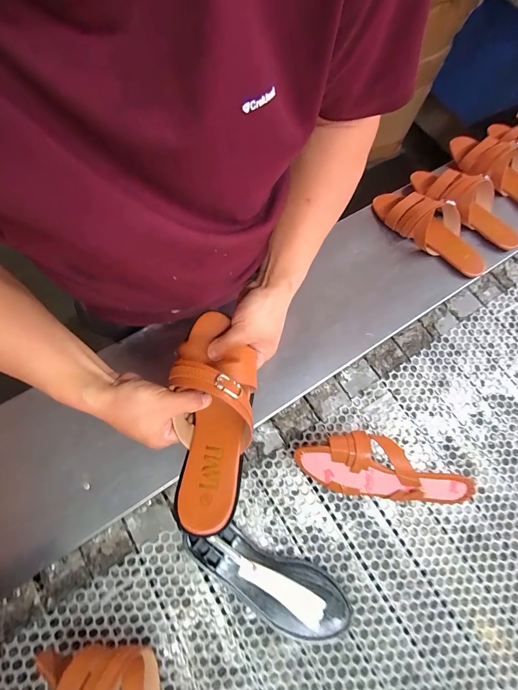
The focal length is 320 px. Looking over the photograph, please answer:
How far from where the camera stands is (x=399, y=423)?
53.6 cm

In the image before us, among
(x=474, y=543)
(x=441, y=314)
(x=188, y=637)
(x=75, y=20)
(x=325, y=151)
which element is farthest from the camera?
(x=441, y=314)

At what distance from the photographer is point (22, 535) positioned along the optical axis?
0.457 metres

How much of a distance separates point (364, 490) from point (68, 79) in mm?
519

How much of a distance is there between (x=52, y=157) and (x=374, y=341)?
495 mm

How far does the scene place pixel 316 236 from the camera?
0.381m

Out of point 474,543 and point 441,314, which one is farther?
point 441,314

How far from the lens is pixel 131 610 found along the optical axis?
43.4 cm

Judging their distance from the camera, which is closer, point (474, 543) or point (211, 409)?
point (211, 409)

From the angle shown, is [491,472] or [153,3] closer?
[153,3]

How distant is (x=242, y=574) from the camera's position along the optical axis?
1.458 ft

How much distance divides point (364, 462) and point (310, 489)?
0.354 ft

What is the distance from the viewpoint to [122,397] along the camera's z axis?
33.8 cm

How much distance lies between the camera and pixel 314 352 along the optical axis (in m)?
0.551

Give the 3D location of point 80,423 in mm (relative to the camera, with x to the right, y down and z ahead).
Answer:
(-275, 121, 496)

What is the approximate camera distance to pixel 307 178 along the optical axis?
356 mm

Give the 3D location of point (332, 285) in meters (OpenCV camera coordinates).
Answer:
(0.135, -0.110, 0.592)

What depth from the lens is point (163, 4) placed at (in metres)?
0.156

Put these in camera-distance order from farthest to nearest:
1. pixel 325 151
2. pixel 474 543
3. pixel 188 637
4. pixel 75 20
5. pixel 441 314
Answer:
1. pixel 441 314
2. pixel 474 543
3. pixel 188 637
4. pixel 325 151
5. pixel 75 20

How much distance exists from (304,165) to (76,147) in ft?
0.821

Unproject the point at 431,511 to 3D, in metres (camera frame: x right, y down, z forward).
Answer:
(0.267, 0.257, 0.497)

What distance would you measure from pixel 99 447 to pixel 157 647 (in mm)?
274

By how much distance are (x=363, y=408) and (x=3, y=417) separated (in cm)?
56.6
